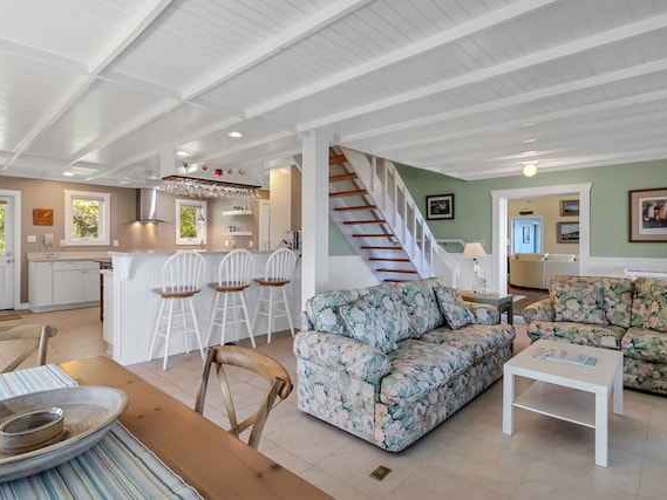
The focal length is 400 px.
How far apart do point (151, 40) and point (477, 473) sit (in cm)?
311

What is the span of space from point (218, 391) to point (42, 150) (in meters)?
4.27

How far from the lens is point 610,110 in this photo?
3.58 meters

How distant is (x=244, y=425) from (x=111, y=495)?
0.58 meters

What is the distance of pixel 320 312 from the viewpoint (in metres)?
2.78

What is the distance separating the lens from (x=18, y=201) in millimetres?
6778

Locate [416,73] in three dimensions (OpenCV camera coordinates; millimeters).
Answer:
(594, -1261, 2833)

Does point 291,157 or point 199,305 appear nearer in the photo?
point 199,305

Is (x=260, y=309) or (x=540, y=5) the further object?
(x=260, y=309)

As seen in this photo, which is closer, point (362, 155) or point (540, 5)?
point (540, 5)

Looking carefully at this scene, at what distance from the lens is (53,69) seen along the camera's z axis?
288 cm

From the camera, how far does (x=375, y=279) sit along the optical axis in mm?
6532

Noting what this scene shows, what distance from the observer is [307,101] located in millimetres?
3371

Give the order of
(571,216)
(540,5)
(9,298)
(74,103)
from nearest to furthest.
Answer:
(540,5), (74,103), (9,298), (571,216)

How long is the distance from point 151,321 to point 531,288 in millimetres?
8598

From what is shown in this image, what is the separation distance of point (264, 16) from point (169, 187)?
141 inches

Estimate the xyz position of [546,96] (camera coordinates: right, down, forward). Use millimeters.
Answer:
(1676, -1206, 3124)

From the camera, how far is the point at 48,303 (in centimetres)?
660

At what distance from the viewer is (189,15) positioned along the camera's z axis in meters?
2.17

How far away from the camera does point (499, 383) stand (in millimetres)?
3418

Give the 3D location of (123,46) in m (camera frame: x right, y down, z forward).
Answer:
(-1.25, -1.21, 2.37)

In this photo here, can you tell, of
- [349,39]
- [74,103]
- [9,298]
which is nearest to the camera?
[349,39]

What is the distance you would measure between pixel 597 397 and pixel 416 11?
7.64 ft
